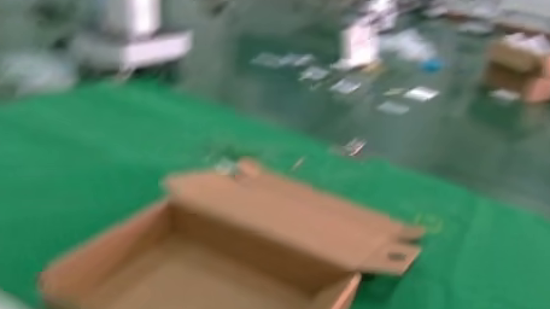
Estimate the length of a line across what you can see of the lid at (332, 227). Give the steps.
Actual span ≈ 32.1 cm
Edge pixels: (188, 173), (414, 259)
Span in pixels = √((414 - 188)² + (259 - 173)²) = 242 px
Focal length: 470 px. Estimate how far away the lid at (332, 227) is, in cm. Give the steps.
Distance = focal length · actual span / span in pixels = 470 · 32.1 / 242 = 62.3 cm
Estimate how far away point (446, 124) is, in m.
3.328
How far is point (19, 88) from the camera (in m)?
2.720
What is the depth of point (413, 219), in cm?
69.7
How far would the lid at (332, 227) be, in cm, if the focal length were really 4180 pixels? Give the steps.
Distance = focal length · actual span / span in pixels = 4180 · 32.1 / 242 = 554.5 cm
